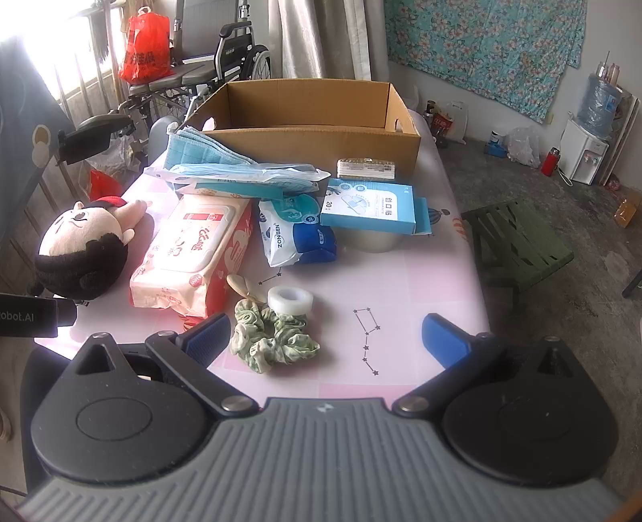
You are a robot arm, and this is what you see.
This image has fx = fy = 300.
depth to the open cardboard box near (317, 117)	658mm
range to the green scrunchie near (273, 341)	280mm
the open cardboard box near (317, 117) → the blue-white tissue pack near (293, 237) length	420mm
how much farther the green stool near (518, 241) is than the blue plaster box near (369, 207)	351mm
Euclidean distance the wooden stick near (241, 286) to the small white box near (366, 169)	215mm
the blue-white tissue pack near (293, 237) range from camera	352mm
